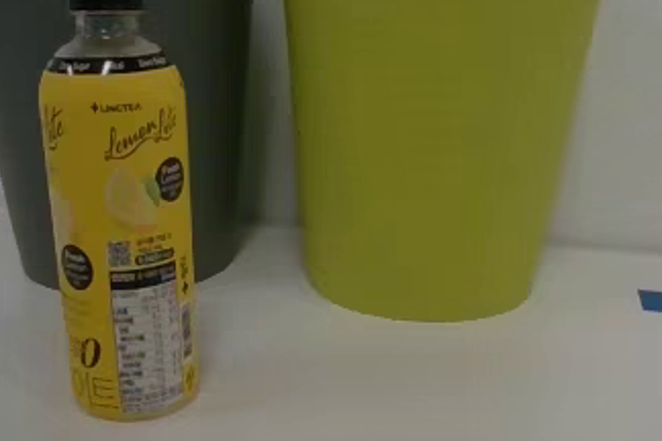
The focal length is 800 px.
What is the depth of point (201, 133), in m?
0.508
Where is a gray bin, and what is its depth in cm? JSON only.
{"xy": [205, 86], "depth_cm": 49.3}
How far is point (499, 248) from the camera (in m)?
0.489
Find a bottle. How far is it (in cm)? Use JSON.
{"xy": [119, 219], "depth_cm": 34.3}
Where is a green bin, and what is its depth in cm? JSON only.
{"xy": [440, 107], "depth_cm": 43.8}
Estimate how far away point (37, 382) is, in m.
0.425
